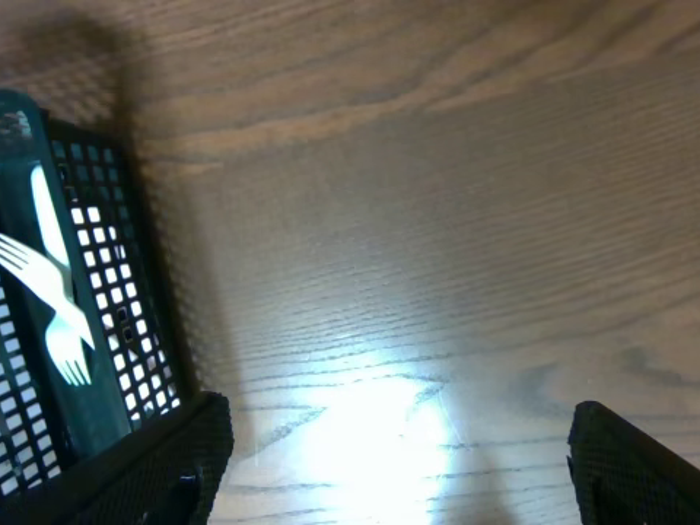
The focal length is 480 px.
To bring the tool in line with the black basket seen at column 24, row 423, nudge it left.
Looking down the gripper's axis, the fingertips are behind the white fork seen at column 19, row 260 by 21.6 cm.
To line up with the white fork seen at column 19, row 260, the gripper must shift left.
